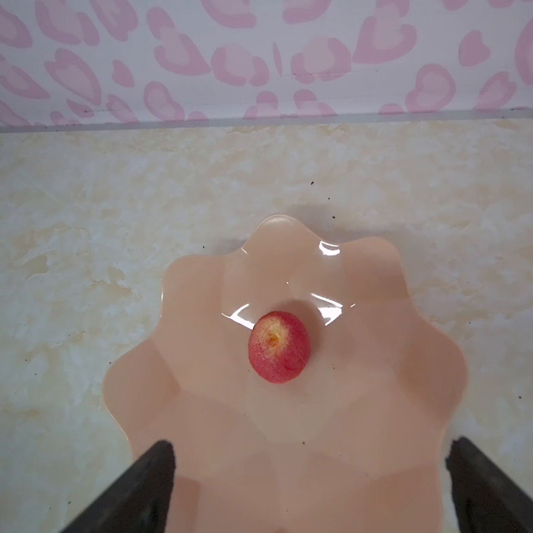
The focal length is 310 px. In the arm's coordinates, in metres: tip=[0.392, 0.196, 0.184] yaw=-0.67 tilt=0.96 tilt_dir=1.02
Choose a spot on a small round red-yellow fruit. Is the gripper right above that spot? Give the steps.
Small round red-yellow fruit: pixel (279, 339)
Going straight down, the gripper lands at: (340, 455)
Error right in the image ≈ -0.040 m
Error up in the image ≈ 0.073 m
Image right, in the arm's axes = (cos(yaw), sin(yaw)) = (cos(-0.67), sin(-0.67)) = (0.784, -0.621)
Image up, in the arm's axes = (-sin(yaw), cos(yaw)) = (0.621, 0.784)
Move = error right × image right + error up × image up = -0.040 × (0.784, -0.621) + 0.073 × (0.621, 0.784) = (0.014, 0.082) m
Target = tip + move = (0.392, 0.196) + (0.014, 0.082) = (0.406, 0.278) m
Distance to move = √(0.014² + 0.082²) = 0.083 m
Lined up (within 0.02 m)? 0.083 ≥ 0.02, so no
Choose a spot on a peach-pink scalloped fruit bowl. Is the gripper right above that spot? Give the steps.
Peach-pink scalloped fruit bowl: pixel (309, 460)
Going straight down, the gripper lands at: (340, 455)
Error right in the image ≈ -0.024 m
Error up in the image ≈ -0.004 m
Image right, in the arm's axes = (cos(yaw), sin(yaw)) = (cos(-0.67), sin(-0.67)) = (0.784, -0.621)
Image up, in the arm's axes = (-sin(yaw), cos(yaw)) = (0.621, 0.784)
Move = error right × image right + error up × image up = -0.024 × (0.784, -0.621) + (-0.004) × (0.621, 0.784) = (-0.021, 0.012) m
Target = tip + move = (0.392, 0.196) + (-0.021, 0.012) = (0.371, 0.208) m
Distance to move = √((-0.021)² + 0.012²) = 0.024 m
Lined up (within 0.02 m)? 0.024 ≥ 0.02, so no
